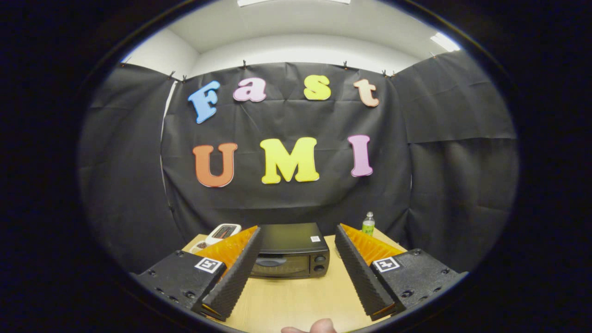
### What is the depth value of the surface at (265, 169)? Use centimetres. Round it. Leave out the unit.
91

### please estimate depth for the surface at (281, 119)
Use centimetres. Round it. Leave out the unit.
94

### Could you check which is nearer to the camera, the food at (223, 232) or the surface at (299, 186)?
food at (223, 232)

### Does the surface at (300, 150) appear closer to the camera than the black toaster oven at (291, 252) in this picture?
no

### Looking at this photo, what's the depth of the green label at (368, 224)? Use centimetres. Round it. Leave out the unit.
63

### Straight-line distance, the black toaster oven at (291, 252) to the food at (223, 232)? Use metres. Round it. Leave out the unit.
0.35

